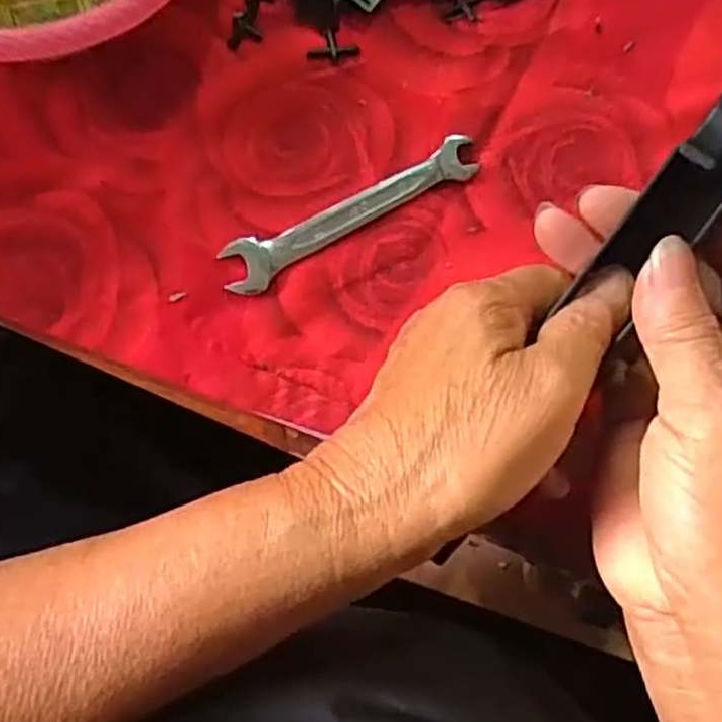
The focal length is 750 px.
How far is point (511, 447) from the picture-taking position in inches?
8.36

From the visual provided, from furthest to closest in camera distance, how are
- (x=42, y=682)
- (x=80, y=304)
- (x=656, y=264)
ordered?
(x=80, y=304) → (x=656, y=264) → (x=42, y=682)

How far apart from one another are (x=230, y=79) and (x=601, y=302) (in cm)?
17.5

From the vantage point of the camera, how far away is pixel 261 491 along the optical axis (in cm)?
21.5

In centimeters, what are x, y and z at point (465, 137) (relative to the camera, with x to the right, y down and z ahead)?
(4.4, -9.5, 32.1)

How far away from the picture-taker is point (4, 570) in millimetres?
209

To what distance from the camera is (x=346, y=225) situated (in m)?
0.310

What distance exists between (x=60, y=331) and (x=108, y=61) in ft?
0.370

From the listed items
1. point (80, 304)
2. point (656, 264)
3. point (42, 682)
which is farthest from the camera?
point (80, 304)

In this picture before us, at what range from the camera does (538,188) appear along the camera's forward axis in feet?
1.071

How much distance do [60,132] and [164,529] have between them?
0.176 metres

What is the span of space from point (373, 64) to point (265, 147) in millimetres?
58

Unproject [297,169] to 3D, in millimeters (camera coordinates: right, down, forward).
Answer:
(-26, -80, 312)

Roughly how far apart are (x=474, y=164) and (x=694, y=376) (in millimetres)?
143

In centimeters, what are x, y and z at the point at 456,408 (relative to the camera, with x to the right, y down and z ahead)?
(2.8, 1.4, 21.8)

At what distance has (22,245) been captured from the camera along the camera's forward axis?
0.291 m

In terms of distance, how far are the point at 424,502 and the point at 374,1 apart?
0.217 m

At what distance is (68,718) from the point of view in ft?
0.649

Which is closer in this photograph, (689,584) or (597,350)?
(689,584)

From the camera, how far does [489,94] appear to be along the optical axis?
0.327 metres

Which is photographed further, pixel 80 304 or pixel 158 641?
pixel 80 304

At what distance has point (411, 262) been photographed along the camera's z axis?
1.034 ft
